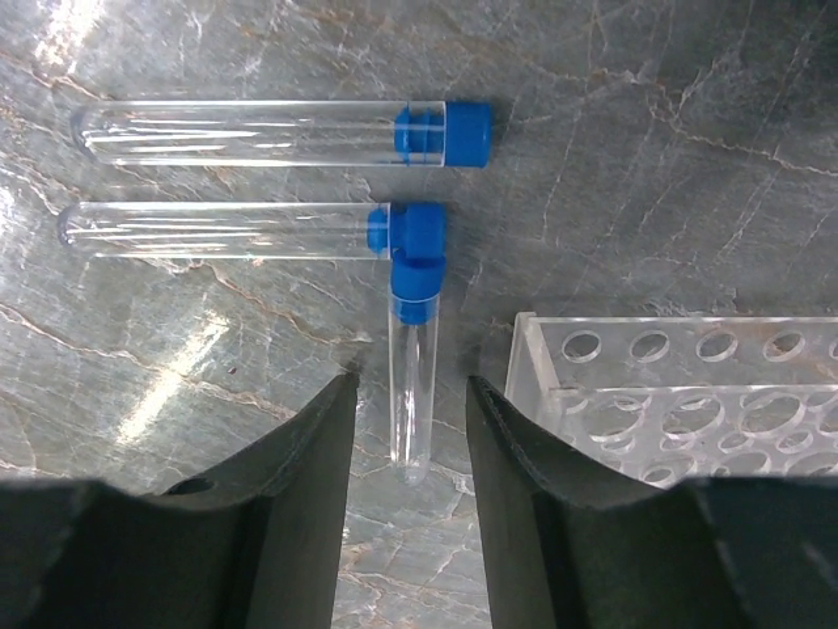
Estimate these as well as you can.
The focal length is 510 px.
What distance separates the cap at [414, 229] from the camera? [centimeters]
11.2 cm.

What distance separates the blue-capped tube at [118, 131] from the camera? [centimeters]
10.9 cm.

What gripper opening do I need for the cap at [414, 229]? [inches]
0.5 in.

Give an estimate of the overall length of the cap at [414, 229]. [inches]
0.7 in.

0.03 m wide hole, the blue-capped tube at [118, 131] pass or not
Yes.

